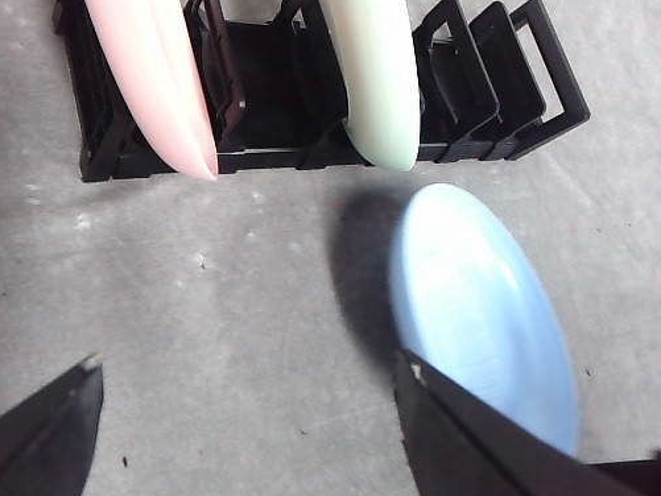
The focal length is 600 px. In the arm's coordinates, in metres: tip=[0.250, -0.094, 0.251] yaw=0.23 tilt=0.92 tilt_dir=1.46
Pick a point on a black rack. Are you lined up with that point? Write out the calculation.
Black rack: pixel (273, 87)
Spot straight below the gripper: (75, 479)
Offset right in the picture ≈ 0.109 m
Offset up in the picture ≈ 0.276 m
Picture right, in the arm's axes = (cos(yaw), sin(yaw)) = (cos(0.23), sin(0.23)) = (0.974, 0.228)
Picture up, in the arm's axes = (-sin(yaw), cos(yaw)) = (-0.228, 0.974)
Move = offset right × picture right + offset up × picture up = 0.109 × (0.974, 0.228) + 0.276 × (-0.228, 0.974) = (0.043, 0.294) m
Goal = tip + move = (0.250, -0.094) + (0.043, 0.294) = (0.293, 0.200) m
Length of the move = √(0.043² + 0.294²) = 0.297 m
Lined up (within 0.02 m)? 0.297 ≥ 0.02, so no
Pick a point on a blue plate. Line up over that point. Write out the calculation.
Blue plate: pixel (472, 311)
Spot straight below the gripper: (75, 479)
Offset right in the picture ≈ 0.286 m
Offset up in the picture ≈ 0.128 m
Picture right, in the arm's axes = (cos(yaw), sin(yaw)) = (cos(0.23), sin(0.23)) = (0.974, 0.228)
Picture up, in the arm's axes = (-sin(yaw), cos(yaw)) = (-0.228, 0.974)
Move = offset right × picture right + offset up × picture up = 0.286 × (0.974, 0.228) + 0.128 × (-0.228, 0.974) = (0.249, 0.190) m
Goal = tip + move = (0.250, -0.094) + (0.249, 0.190) = (0.499, 0.096) m
Length of the move = √(0.249² + 0.190²) = 0.313 m
Lined up already (within 0.02 m)? 0.313 ≥ 0.02, so no
